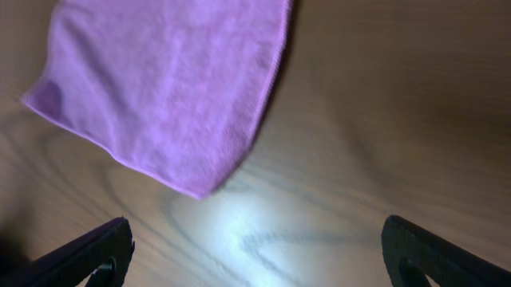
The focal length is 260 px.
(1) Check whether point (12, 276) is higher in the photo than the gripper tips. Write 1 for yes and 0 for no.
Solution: 0.
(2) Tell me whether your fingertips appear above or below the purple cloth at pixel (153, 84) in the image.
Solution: Below.
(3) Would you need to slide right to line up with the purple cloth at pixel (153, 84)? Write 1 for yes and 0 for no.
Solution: 0
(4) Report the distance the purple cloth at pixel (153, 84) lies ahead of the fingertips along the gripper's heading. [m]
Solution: Approx. 0.190 meters.
